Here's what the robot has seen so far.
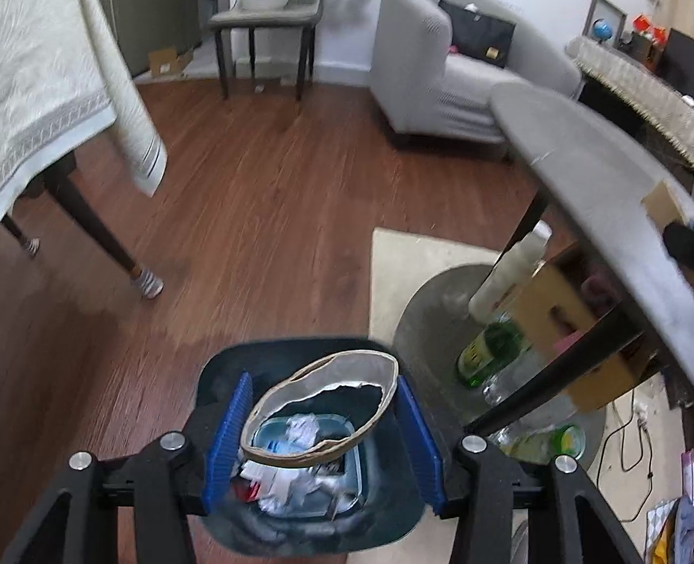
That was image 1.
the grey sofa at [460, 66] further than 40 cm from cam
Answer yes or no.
Yes
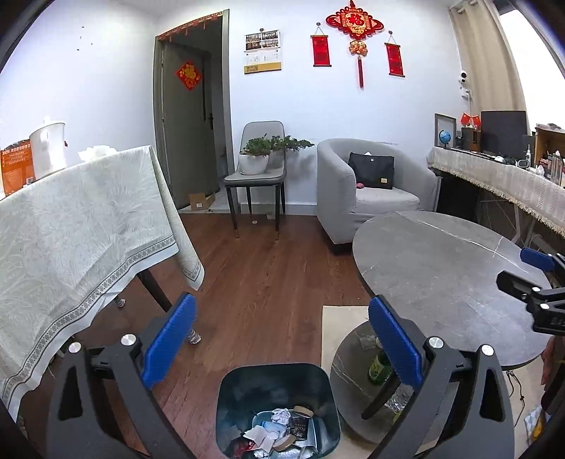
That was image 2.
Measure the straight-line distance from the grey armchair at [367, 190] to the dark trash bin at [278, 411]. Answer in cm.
124.5 cm
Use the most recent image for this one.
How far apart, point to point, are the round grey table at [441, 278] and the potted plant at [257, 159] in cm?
134.6 cm
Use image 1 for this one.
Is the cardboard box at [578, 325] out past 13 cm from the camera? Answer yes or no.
Yes
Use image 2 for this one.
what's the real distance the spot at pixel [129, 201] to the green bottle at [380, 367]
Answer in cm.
69.5 cm
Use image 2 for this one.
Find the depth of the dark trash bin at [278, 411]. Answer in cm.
47.2 cm
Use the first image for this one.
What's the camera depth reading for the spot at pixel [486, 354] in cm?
42.2 cm
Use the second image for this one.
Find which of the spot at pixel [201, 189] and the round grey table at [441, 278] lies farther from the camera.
The spot at pixel [201, 189]
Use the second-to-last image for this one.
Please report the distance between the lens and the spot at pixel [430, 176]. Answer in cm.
105.7 cm
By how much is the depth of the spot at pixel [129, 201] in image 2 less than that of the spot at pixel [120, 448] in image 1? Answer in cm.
6.3 cm
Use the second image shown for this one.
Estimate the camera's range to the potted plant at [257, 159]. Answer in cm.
140.6 cm
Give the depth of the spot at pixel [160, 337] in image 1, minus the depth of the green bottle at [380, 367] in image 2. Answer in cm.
19.8 cm
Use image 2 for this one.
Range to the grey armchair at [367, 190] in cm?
126.8 cm
